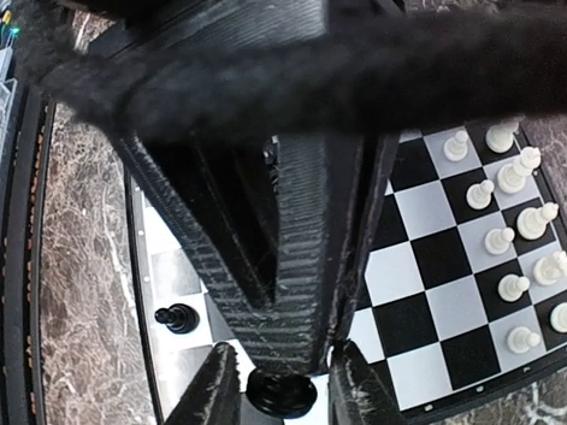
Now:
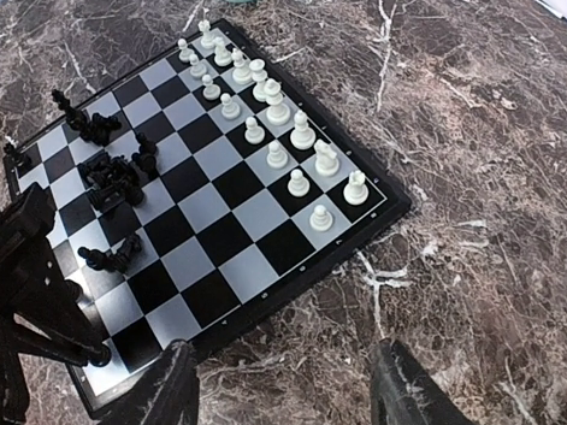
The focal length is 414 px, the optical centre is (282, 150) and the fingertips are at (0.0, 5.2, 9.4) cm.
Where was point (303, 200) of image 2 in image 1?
[509, 306]
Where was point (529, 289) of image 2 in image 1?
out of view
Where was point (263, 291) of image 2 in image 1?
[428, 403]
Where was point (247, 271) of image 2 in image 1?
[419, 373]
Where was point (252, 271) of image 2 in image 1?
[424, 375]
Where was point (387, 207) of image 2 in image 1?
out of view
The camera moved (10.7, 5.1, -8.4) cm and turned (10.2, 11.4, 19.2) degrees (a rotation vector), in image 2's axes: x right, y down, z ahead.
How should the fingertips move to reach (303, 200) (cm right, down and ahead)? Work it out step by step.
In image 1: (509, 306)
Lens distortion: too large to triangulate
Estimated depth ≈ 30.2 cm
Right of the camera = (x − centre x) × depth / focal length = (303 − 282) × 30.2 / 414 = 1.5 cm
Down from the camera = (y − centre y) × depth / focal length = (200 − 150) × 30.2 / 414 = 3.6 cm
From the fingertips = (right, down, depth) − fingertips = (1.5, 3.6, 30.2) − (0.0, 5.2, 9.4) = (1.5, -1.6, 20.8) cm
Between the fingers? no
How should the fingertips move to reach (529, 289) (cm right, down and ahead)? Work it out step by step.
In image 1: out of view, so can't triangulate
Estimated depth ≈ 25.5 cm
Right of the camera ≈ 18.1 cm
Down from the camera ≈ 10.2 cm
From the fingertips = (right, down, depth) − fingertips = (18.1, 10.2, 25.5) − (0.0, 5.2, 9.4) = (18.1, 5.0, 16.1) cm
Between the fingers? no
